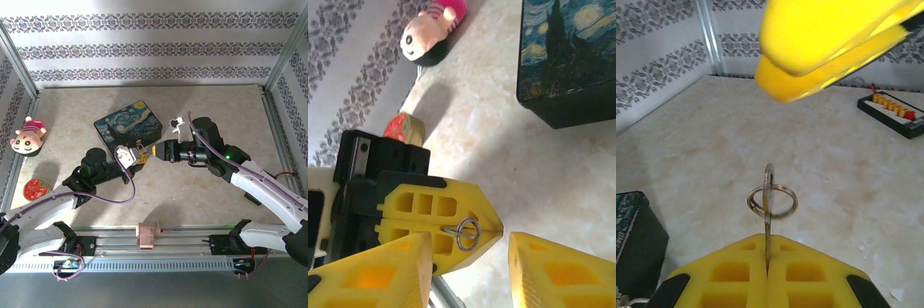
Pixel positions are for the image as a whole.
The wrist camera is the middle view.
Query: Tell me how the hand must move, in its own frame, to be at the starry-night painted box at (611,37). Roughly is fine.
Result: right by 6 in, up by 2 in and forward by 9 in
